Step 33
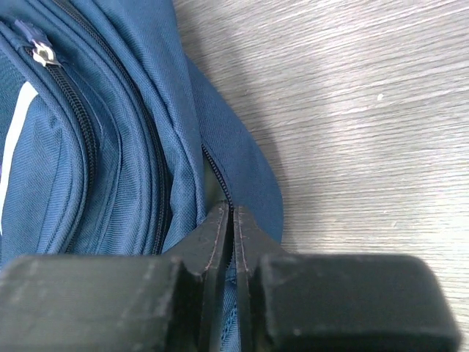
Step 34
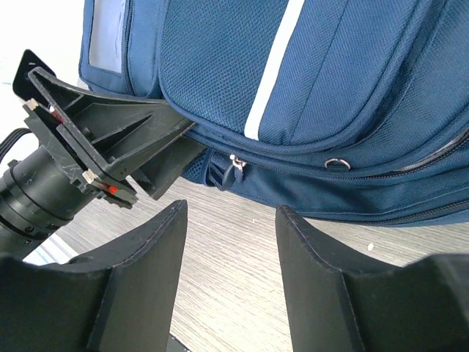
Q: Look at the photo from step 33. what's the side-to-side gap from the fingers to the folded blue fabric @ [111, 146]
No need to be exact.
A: left: 2 inches
